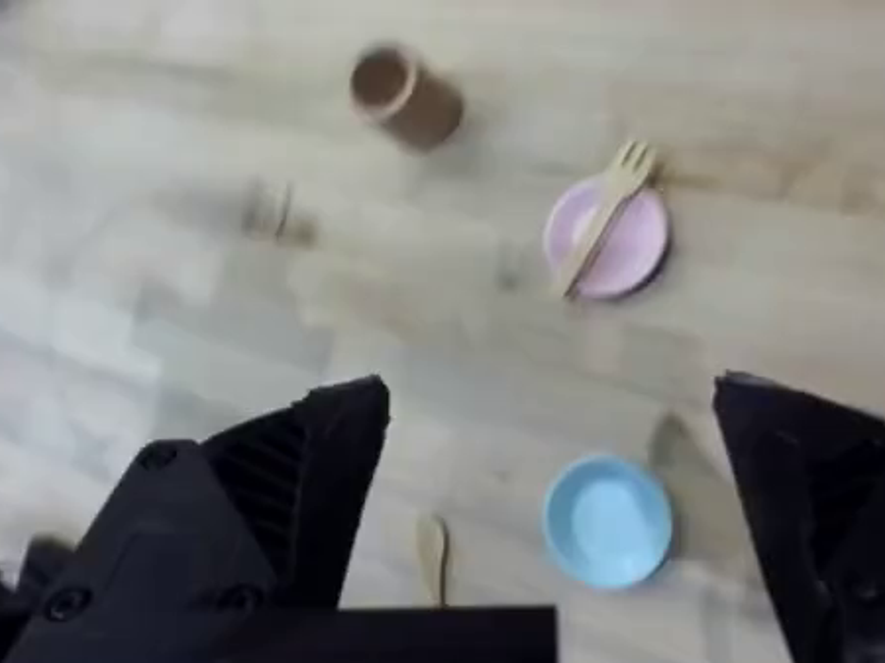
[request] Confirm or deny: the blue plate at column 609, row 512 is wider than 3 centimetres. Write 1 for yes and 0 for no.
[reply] 1
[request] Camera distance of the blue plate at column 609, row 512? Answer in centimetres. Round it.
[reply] About 44 centimetres from the camera.
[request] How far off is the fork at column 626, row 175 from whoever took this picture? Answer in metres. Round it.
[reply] Roughly 0.46 metres from the viewpoint.
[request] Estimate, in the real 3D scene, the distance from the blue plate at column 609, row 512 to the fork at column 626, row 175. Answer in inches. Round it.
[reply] roughly 8 inches
